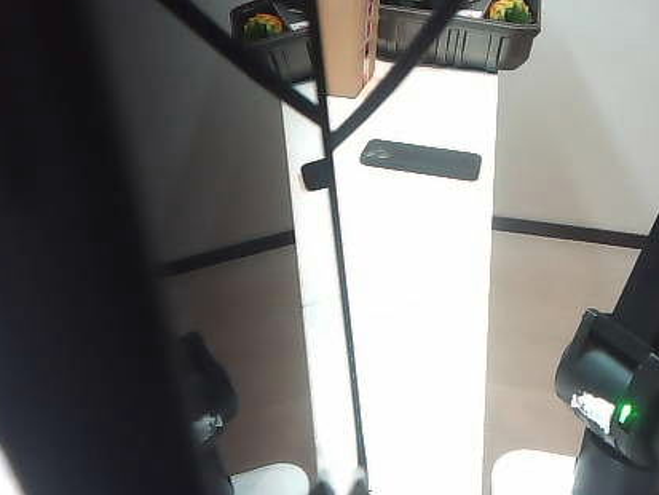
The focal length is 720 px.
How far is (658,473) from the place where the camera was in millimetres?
421

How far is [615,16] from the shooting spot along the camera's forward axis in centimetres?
192.1

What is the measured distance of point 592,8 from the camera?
6.308 ft

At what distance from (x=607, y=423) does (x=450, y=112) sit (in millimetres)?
829

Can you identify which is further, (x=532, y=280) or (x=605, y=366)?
(x=532, y=280)

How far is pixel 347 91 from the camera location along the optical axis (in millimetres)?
1236

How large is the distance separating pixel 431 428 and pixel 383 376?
67mm

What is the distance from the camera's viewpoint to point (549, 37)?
6.518 ft

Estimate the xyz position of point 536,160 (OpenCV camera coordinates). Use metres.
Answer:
(0.638, -0.268, 2.183)

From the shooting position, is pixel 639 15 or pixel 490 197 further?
pixel 639 15

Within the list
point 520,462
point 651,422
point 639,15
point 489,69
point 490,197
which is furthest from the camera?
point 639,15

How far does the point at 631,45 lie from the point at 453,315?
1.60 metres

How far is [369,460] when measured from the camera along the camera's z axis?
20.25 inches

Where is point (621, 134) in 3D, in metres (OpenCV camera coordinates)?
(0.867, -0.334, 2.091)

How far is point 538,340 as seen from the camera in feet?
6.06

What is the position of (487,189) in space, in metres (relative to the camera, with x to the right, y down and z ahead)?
(0.205, -0.076, 0.927)

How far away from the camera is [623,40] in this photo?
6.402 feet

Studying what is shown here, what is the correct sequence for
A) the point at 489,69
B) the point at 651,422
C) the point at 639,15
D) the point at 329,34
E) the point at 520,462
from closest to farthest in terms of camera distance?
1. the point at 651,422
2. the point at 520,462
3. the point at 329,34
4. the point at 489,69
5. the point at 639,15

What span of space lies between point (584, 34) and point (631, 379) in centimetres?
178.4

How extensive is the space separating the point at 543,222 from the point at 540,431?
89.1 cm

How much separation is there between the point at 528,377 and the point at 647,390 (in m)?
1.38

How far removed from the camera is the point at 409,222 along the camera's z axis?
2.722ft
